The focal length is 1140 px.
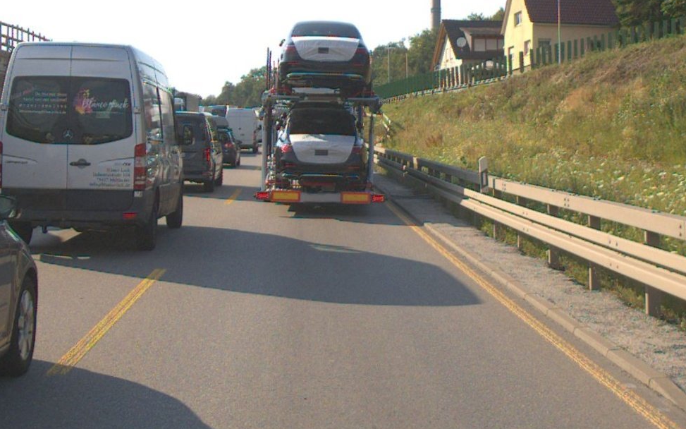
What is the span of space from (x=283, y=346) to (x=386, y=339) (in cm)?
85

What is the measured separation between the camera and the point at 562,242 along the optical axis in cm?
1248

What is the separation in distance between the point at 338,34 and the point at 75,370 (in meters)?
15.0

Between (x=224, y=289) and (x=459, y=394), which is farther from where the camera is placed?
(x=224, y=289)

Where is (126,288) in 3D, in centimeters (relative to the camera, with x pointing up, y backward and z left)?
(-71, -1169, 222)

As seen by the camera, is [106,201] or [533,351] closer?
[533,351]

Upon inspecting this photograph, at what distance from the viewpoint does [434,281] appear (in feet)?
42.0

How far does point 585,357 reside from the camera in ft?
27.6

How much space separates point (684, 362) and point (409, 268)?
6.10 meters

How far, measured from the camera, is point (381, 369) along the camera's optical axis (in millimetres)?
7845

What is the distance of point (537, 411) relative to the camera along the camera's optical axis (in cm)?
678

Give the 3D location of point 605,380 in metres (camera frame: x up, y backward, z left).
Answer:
(-1.03, -7.55, -1.72)

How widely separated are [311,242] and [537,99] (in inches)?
1550

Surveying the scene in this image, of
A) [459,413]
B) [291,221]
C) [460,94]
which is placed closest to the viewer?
[459,413]

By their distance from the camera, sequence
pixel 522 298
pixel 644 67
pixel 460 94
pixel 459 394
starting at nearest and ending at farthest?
pixel 459 394
pixel 522 298
pixel 644 67
pixel 460 94

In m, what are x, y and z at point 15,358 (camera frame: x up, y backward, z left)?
(-0.83, -6.93, 1.98)

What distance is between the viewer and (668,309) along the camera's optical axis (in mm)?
10464

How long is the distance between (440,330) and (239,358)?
2.03 metres

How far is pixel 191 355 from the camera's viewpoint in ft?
27.0

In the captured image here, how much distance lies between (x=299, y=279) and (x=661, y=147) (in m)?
25.7

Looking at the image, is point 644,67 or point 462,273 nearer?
point 462,273

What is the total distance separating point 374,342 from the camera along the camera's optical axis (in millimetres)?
8996

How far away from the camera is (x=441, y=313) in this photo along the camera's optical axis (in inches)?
406
